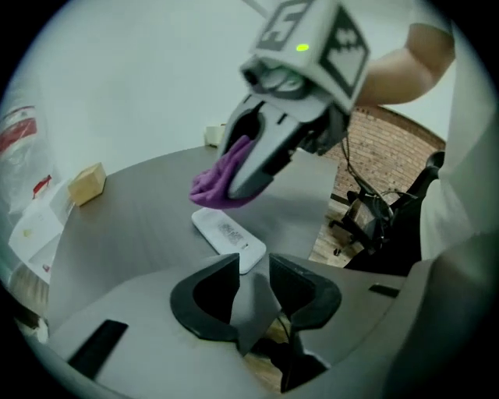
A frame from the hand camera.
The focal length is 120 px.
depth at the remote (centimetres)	16.4
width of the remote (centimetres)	5.1
